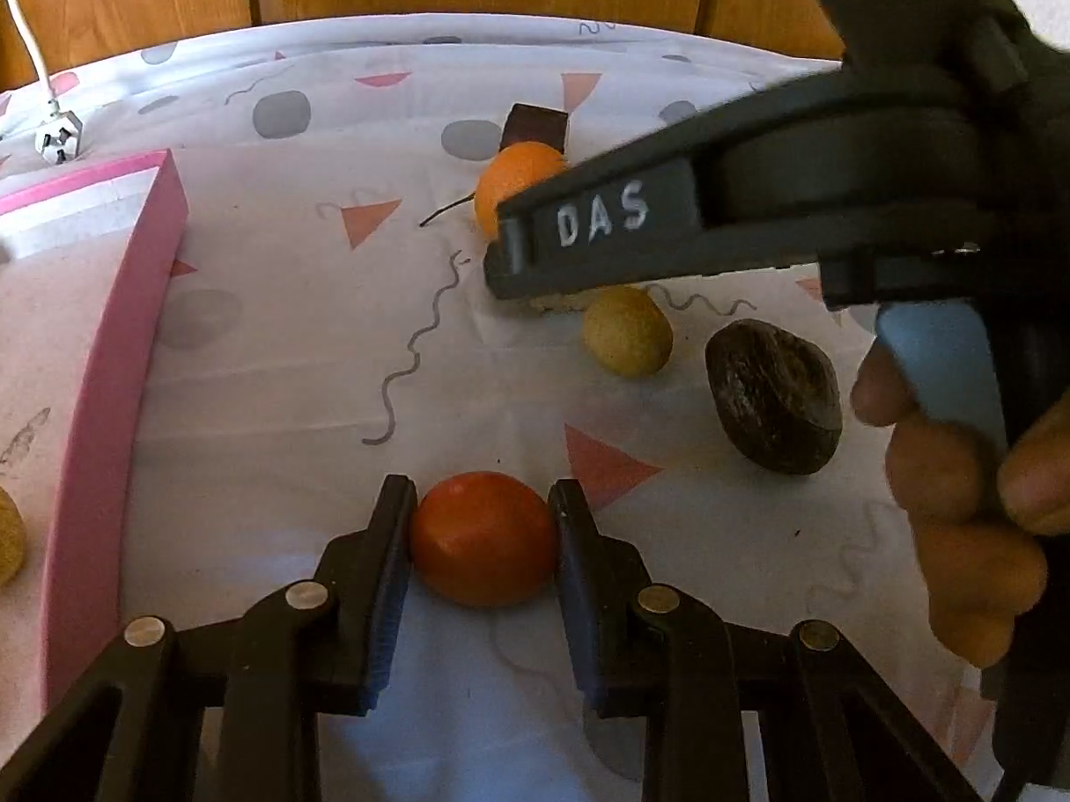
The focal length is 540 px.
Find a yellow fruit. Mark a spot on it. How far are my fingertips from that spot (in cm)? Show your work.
Where the fingertips would meet: at (477, 493), depth ≈ 13.1 cm
Yellow fruit: at (627, 332), depth ≈ 14.4 cm
Ahead = object depth - fingertip depth = 14.4 - 13.1 = 1.3 cm
Right of the fingertips ≈ 4.1 cm
Down from the fingertips ≈ -4.0 cm
Straight-line distance = √(ahead² + right² + down²) = √(1.3² + 4.1² + (-4.0)²) = 5.9 cm
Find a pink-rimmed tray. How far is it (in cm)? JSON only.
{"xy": [31, 396], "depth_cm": 12.6}
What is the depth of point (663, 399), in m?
0.150
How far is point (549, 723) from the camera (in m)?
0.087
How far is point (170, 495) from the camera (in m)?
0.115
